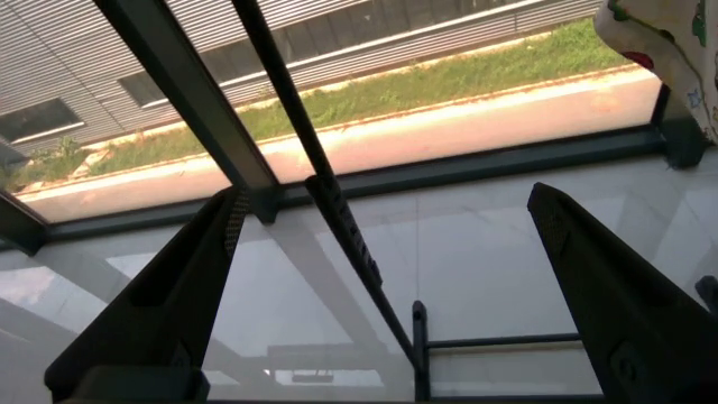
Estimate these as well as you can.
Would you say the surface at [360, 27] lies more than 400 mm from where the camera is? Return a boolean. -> true
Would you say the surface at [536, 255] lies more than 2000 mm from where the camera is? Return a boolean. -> false
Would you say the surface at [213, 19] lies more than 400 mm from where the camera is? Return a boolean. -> true
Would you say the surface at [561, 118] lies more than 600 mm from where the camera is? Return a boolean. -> true
